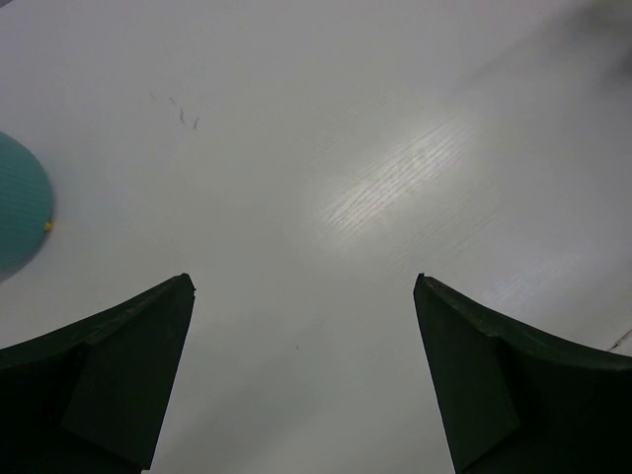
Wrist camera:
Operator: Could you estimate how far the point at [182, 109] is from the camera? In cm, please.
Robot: 41.6cm
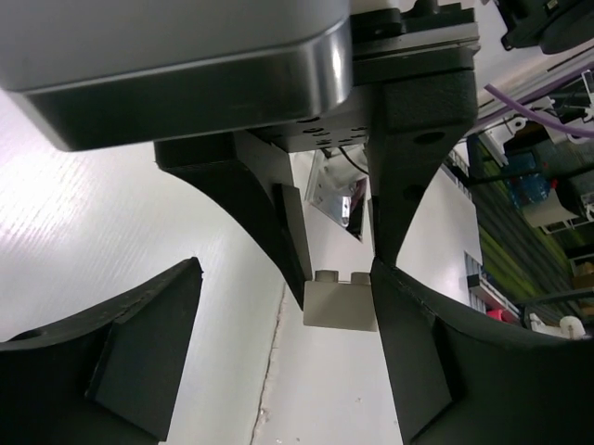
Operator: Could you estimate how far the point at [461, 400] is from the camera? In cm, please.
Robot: 6.8cm
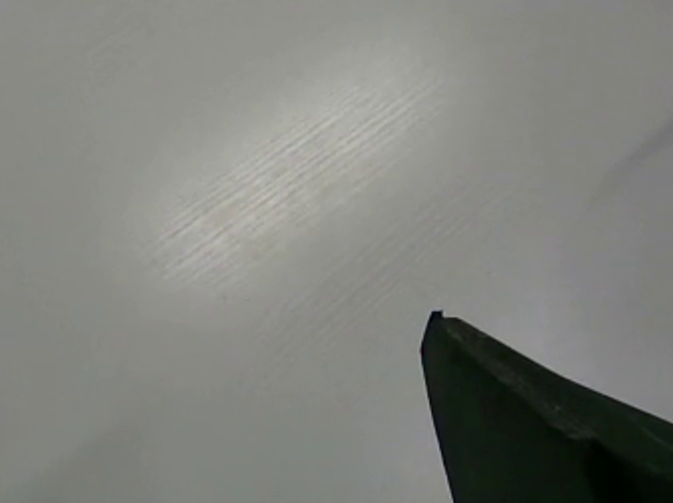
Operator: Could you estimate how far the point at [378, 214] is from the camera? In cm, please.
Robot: 46.4cm
